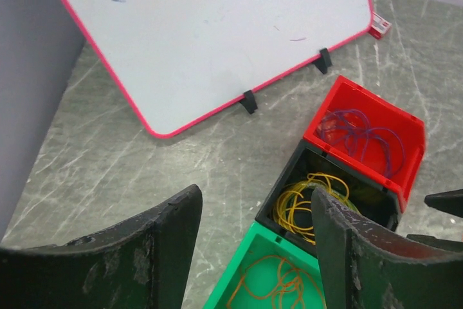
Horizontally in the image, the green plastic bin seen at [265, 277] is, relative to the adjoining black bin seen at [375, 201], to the left.
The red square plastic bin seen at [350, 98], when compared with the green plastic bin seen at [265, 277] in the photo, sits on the right.
